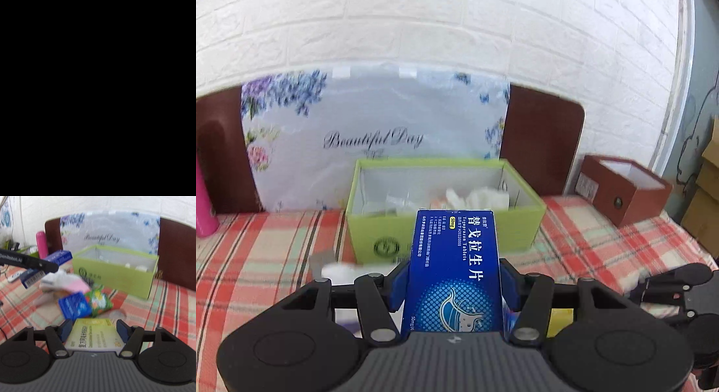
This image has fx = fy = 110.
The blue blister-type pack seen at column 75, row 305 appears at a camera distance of 225 millimeters.
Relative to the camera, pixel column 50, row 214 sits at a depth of 513 millimeters.
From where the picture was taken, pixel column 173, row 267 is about 353 millimeters away.
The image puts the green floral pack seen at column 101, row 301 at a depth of 279 millimeters.
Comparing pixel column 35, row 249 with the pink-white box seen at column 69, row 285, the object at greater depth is pixel column 35, row 249.
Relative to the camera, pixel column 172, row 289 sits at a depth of 337 millimeters.
